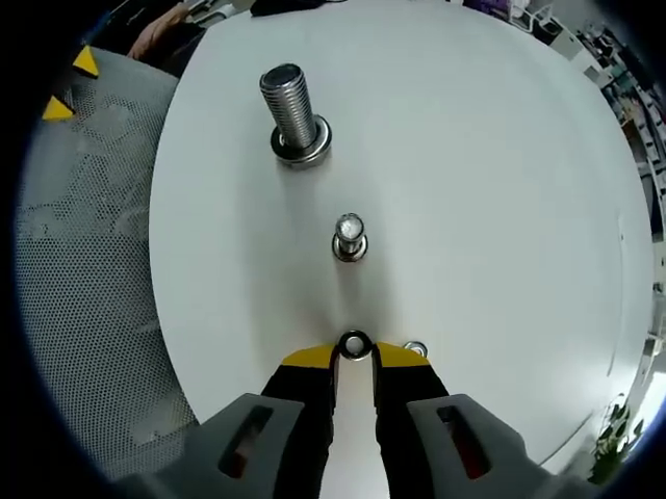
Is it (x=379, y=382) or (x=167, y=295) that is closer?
(x=379, y=382)

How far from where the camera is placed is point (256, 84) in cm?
14.5

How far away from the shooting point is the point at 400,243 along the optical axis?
0.131 m

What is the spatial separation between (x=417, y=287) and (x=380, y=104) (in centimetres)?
13.7

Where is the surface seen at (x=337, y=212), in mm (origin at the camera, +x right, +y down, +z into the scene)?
(-5, -22, 133)

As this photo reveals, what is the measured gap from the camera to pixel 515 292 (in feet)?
0.417

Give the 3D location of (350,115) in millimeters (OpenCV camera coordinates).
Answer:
(4, -98, 140)

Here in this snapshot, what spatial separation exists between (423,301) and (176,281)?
0.176 metres

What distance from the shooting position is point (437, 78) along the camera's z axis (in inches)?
5.71

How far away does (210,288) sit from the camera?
0.422 feet

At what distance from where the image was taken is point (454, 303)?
12.7cm

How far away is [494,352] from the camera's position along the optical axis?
0.123m

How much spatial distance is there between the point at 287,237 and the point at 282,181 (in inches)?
1.49

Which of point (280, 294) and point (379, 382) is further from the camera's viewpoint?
point (280, 294)

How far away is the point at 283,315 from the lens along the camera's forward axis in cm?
12.7

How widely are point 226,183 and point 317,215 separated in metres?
0.073

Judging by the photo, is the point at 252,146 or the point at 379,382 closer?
the point at 379,382

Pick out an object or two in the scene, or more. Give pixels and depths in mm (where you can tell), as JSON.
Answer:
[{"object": "big threaded stud", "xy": [295, 114], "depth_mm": 88}, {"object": "washer", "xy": [355, 346], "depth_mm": 121}, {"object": "smaller stud", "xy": [350, 237]}]
